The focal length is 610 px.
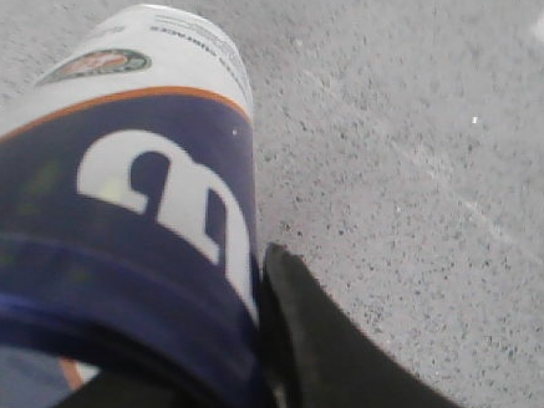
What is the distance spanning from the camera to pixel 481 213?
35.5cm

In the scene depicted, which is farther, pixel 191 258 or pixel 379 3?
pixel 379 3

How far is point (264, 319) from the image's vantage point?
0.107 m

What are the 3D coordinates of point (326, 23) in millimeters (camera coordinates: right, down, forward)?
(33, -109, 363)

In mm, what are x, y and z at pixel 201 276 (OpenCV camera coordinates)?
(-11, 11, 93)

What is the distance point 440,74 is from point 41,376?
306 mm

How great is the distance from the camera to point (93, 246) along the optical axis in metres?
0.084

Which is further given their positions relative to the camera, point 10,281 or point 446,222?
point 446,222

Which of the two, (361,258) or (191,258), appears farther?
(361,258)

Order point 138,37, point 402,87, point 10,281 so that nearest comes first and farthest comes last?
point 10,281 → point 138,37 → point 402,87

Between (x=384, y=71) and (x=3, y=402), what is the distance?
0.957 ft

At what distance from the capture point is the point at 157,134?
115 mm

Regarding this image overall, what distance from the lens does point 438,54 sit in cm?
37.1

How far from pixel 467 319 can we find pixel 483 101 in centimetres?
12.8

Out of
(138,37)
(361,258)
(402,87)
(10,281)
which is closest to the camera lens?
(10,281)

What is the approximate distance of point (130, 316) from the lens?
0.080 meters

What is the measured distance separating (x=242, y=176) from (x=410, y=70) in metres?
0.262

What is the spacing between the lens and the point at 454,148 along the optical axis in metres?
0.361

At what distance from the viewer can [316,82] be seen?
1.164 ft

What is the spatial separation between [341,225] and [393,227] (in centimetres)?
3.0

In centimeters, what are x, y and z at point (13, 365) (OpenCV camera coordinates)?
(-5.2, 3.2, 12.5)

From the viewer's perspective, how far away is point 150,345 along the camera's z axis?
3.11 inches

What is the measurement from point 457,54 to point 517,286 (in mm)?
140
